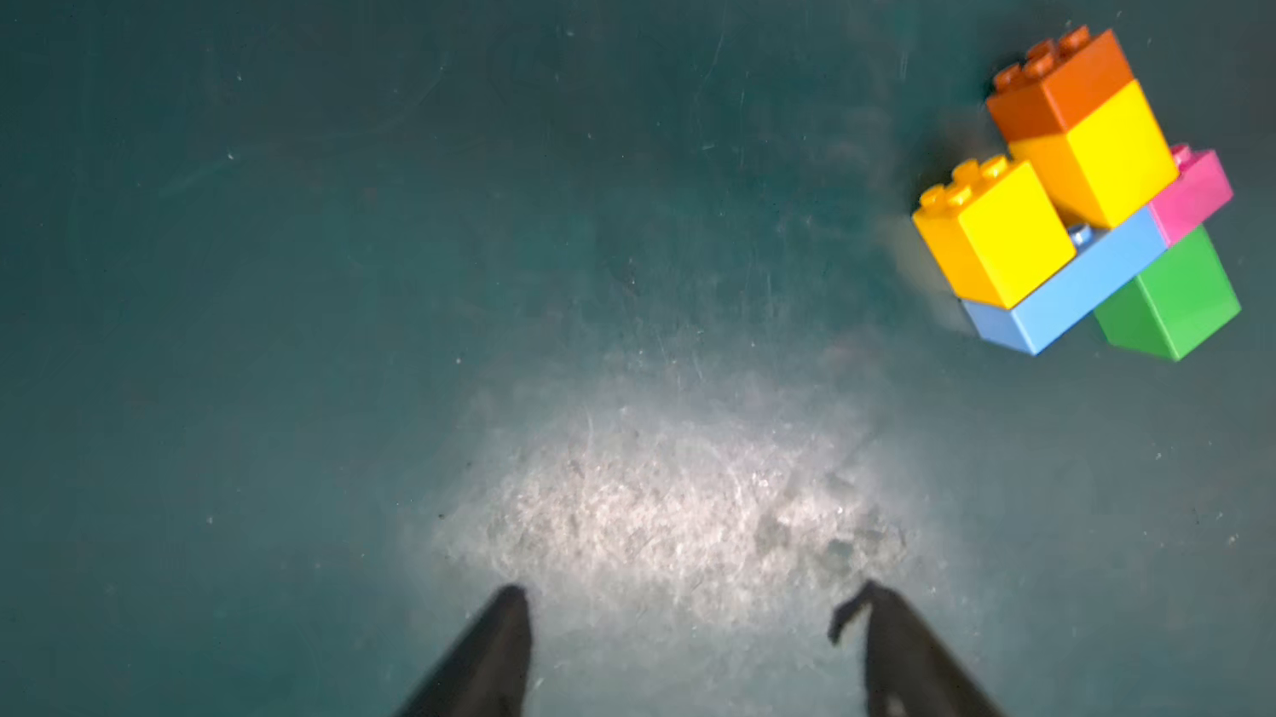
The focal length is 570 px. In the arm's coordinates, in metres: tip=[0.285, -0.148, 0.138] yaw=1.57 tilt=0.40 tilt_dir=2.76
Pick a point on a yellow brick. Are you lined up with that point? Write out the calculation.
Yellow brick: at (985, 219)
Spot straight below the gripper: (646, 411)
Error right in the picture ≈ 0.116 m
Error up in the picture ≈ 0.067 m
Picture right, in the arm's axes = (cos(yaw), sin(yaw)) = (cos(1.57), sin(1.57)) = (0.001, 1.000)
Picture up, in the arm's axes = (-sin(yaw), cos(yaw)) = (-1.000, 0.001)
Move = error right * picture right + error up * picture up = 0.116 * (0.001, 1.000) + 0.067 * (-1.000, 0.001) = (-0.067, 0.116) m
Target = tip + move = (0.285, -0.148) + (-0.067, 0.116) = (0.218, -0.032) m
Distance to move = sqrt((-0.067)^2 + 0.116^2) = 0.134 m
Lined up (within 0.02 m)? 0.134 >= 0.02, so no
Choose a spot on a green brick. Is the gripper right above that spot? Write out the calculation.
Green brick: at (1173, 307)
Spot straight below the gripper: (646, 411)
Error right in the picture ≈ 0.195 m
Error up in the picture ≈ 0.037 m
Picture right, in the arm's axes = (cos(yaw), sin(yaw)) = (cos(1.57), sin(1.57)) = (0.001, 1.000)
Picture up, in the arm's axes = (-sin(yaw), cos(yaw)) = (-1.000, 0.001)
Move = error right * picture right + error up * picture up = 0.195 * (0.001, 1.000) + 0.037 * (-1.000, 0.001) = (-0.037, 0.195) m
Target = tip + move = (0.285, -0.148) + (-0.037, 0.195) = (0.248, 0.047) m
Distance to move = sqrt((-0.037)^2 + 0.195^2) = 0.198 m
Lined up (within 0.02 m)? 0.198 >= 0.02, so no
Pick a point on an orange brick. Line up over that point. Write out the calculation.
Orange brick: at (1076, 70)
Spot straight below the gripper: (646, 411)
Error right in the picture ≈ 0.144 m
Error up in the picture ≈ 0.114 m
Picture right, in the arm's axes = (cos(yaw), sin(yaw)) = (cos(1.57), sin(1.57)) = (0.001, 1.000)
Picture up, in the arm's axes = (-sin(yaw), cos(yaw)) = (-1.000, 0.001)
Move = error right * picture right + error up * picture up = 0.144 * (0.001, 1.000) + 0.114 * (-1.000, 0.001) = (-0.114, 0.144) m
Target = tip + move = (0.285, -0.148) + (-0.114, 0.144) = (0.171, -0.004) m
Distance to move = sqrt((-0.114)^2 + 0.144^2) = 0.184 m
Lined up before the move (within 0.02 m)? 0.184 >= 0.02, so no
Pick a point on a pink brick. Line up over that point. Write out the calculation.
Pink brick: at (1201, 191)
Spot straight below the gripper: (646, 411)
Error right in the picture ≈ 0.193 m
Error up in the picture ≈ 0.077 m
Picture right, in the arm's axes = (cos(yaw), sin(yaw)) = (cos(1.57), sin(1.57)) = (0.001, 1.000)
Picture up, in the arm's axes = (-sin(yaw), cos(yaw)) = (-1.000, 0.001)
Move = error right * picture right + error up * picture up = 0.193 * (0.001, 1.000) + 0.077 * (-1.000, 0.001) = (-0.077, 0.193) m
Target = tip + move = (0.285, -0.148) + (-0.077, 0.193) = (0.208, 0.045) m
Distance to move = sqrt((-0.077)^2 + 0.193^2) = 0.208 m
Lined up before the move (within 0.02 m)? 0.208 >= 0.02, so no
